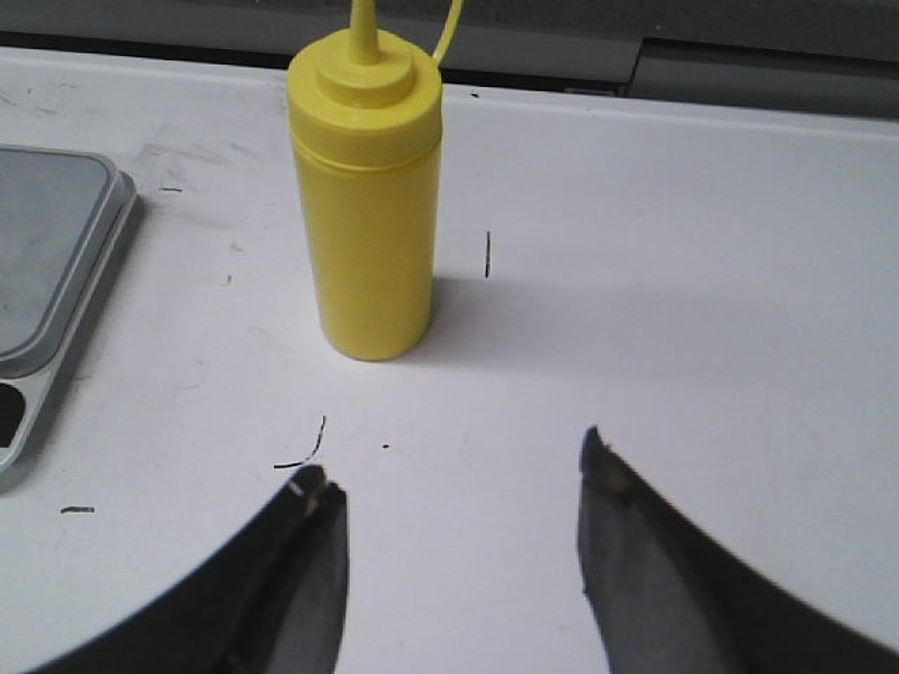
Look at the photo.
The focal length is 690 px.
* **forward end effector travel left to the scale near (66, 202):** 28.6 centimetres.
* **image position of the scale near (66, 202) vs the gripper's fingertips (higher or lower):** Higher.
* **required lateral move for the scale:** Left.
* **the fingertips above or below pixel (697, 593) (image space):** Above.
